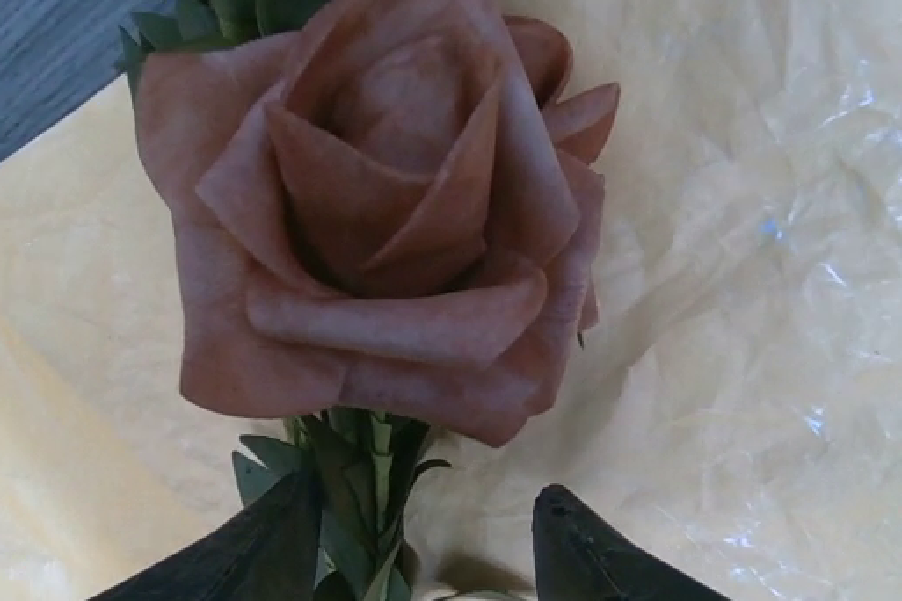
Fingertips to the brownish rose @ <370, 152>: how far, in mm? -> 75 mm, roughly.
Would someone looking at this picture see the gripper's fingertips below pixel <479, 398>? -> Yes.
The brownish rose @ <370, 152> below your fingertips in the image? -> No.
